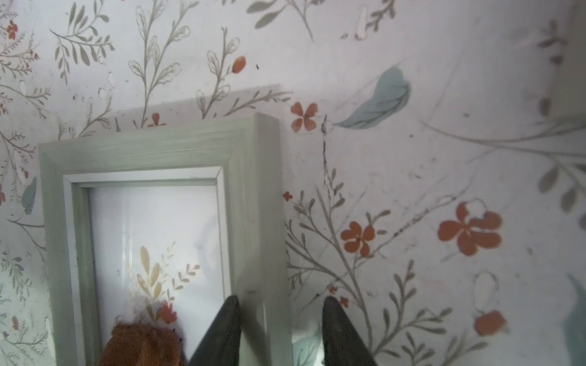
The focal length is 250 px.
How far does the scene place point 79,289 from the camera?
0.133 metres

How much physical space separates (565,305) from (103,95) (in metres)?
0.224

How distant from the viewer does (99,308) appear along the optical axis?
5.66 inches

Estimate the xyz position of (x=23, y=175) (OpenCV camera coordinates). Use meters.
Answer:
(-0.214, -0.006, 0.184)

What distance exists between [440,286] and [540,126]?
0.055m

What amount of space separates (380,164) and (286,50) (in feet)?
0.189

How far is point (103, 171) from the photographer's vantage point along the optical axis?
4.72 inches

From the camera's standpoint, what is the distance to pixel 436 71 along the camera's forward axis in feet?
0.275

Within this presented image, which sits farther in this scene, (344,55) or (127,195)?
(127,195)

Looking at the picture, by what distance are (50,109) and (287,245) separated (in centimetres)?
19.4

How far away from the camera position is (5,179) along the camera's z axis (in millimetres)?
194

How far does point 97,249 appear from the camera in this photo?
0.141 meters

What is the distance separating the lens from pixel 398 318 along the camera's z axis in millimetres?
95

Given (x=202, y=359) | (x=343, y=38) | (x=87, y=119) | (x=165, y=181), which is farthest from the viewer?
(x=87, y=119)

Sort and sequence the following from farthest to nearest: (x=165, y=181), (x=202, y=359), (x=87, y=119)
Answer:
(x=87, y=119)
(x=165, y=181)
(x=202, y=359)

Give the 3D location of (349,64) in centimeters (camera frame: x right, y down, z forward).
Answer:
(2.1, -4.2, 9.3)

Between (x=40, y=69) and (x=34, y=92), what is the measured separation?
0.055 ft

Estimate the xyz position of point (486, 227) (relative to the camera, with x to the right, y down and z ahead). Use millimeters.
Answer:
(62, 13, 83)

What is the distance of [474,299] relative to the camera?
87 millimetres

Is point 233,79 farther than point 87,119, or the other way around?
point 87,119

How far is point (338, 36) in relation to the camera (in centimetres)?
9.3

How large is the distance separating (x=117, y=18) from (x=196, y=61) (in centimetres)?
6.6
